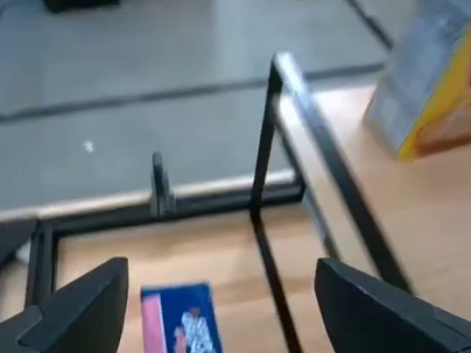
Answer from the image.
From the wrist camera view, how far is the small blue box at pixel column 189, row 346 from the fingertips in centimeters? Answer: around 10.3 centimeters
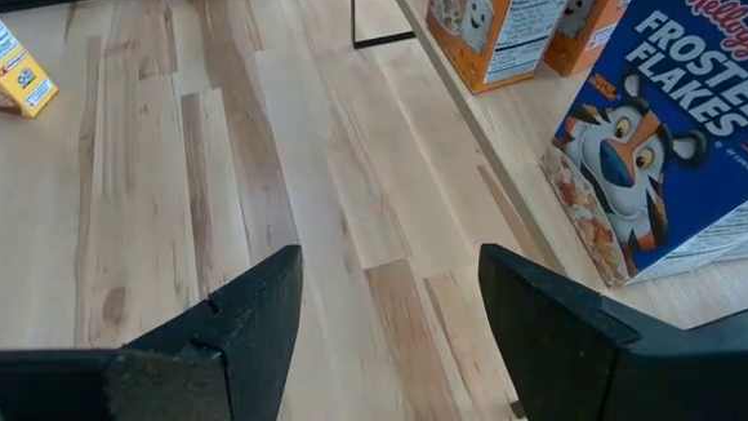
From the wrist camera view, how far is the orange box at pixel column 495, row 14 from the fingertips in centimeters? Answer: around 15.4 centimeters
